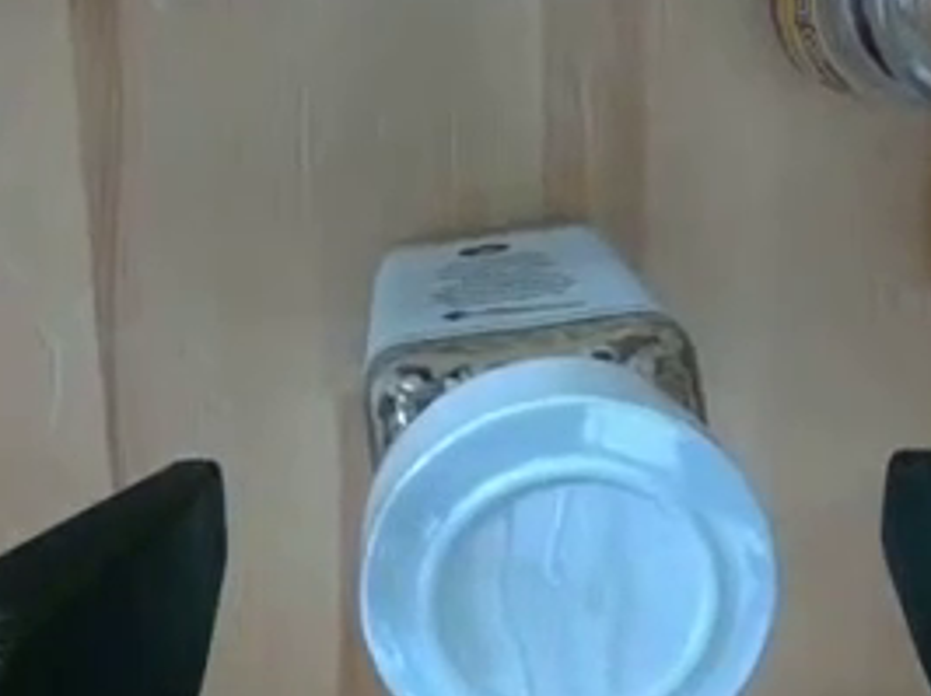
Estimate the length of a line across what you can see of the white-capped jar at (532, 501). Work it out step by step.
Physical size: about 3.9 cm
Opposite edges: (369, 501), (757, 501)
Size in pixels = 757 - 369 = 388 px
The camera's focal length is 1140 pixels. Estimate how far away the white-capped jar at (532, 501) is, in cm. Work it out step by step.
Depth = focal length * physical size / size in pixels = 1140 * 3.9 / 388 = 11.5 cm
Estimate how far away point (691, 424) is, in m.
0.114
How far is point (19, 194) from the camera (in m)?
0.213
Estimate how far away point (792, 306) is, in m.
0.220
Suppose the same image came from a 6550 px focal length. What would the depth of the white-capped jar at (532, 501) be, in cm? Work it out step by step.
Depth = focal length * physical size / size in pixels = 6550 * 3.9 / 388 = 65.8 cm
